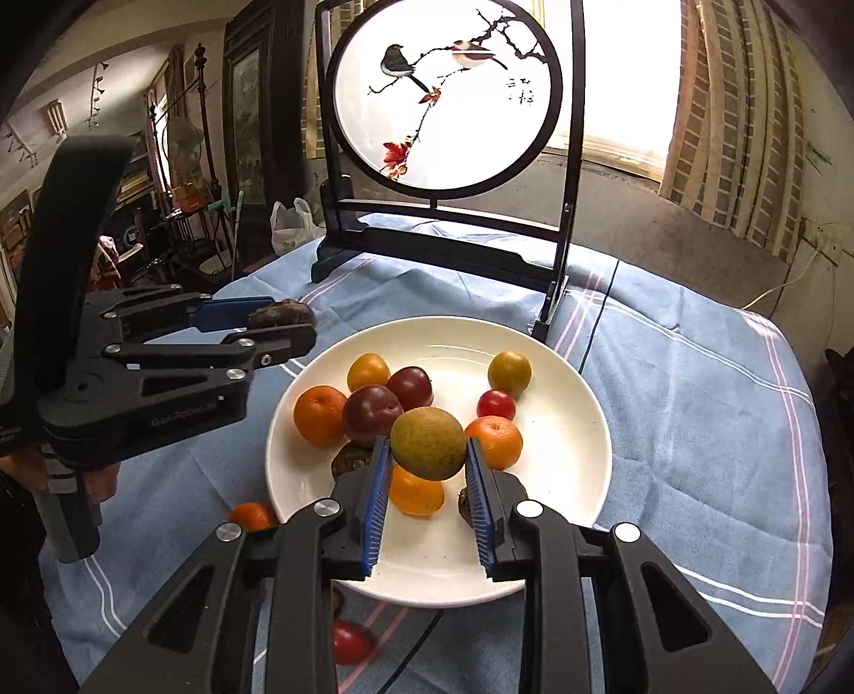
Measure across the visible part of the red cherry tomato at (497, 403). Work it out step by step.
Real size ≈ 2.9 cm
Edges: (477, 402), (515, 405)
Size in the image = √((515 − 477)² + (405 − 402)²) = 38 px
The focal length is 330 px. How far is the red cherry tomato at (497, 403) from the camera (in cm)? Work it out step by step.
Distance = focal length × real size / size in the image = 330 × 2.9 / 38 = 25.2 cm
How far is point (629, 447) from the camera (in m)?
0.239
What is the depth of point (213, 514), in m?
0.198
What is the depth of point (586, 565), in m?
0.060
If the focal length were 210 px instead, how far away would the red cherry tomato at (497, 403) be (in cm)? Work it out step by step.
Distance = focal length × real size / size in the image = 210 × 2.9 / 38 = 16.0 cm
